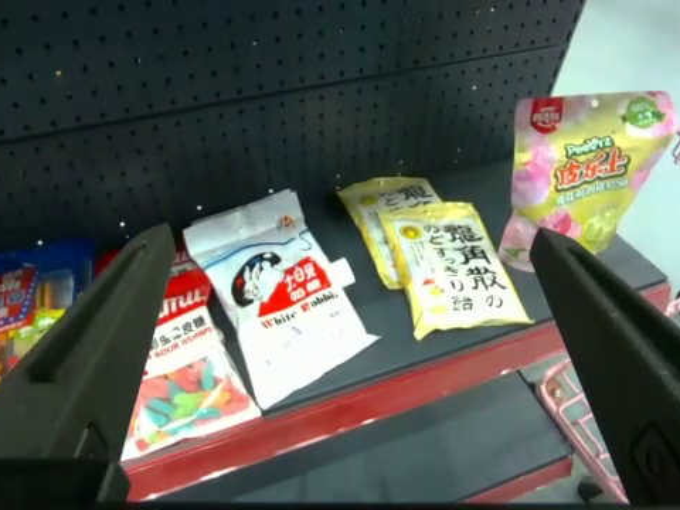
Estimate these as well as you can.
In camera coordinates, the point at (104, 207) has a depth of 53.0 centimetres.
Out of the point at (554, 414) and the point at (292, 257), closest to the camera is the point at (292, 257).
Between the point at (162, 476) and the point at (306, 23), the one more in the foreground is the point at (162, 476).
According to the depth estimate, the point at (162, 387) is 41.8 centimetres from the camera.
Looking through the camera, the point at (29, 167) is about 47.1 centimetres away.
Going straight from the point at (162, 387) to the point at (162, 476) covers 7.7 centimetres.
